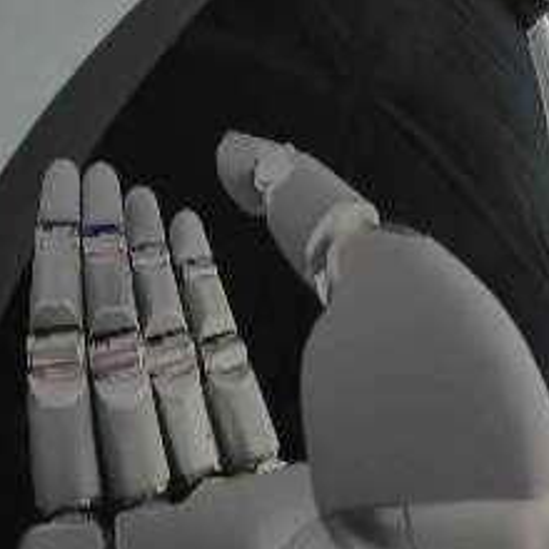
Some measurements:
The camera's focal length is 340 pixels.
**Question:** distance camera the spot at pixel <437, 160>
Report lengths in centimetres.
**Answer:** ~98.4 centimetres.

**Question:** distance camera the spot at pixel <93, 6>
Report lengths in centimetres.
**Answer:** ~16.7 centimetres.

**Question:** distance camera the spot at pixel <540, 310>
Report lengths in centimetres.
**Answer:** ~108.6 centimetres.

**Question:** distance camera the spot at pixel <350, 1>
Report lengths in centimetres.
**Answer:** ~101.2 centimetres.

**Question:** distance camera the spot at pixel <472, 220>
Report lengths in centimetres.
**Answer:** ~99.5 centimetres.

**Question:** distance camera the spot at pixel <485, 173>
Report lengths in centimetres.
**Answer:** ~110.4 centimetres.

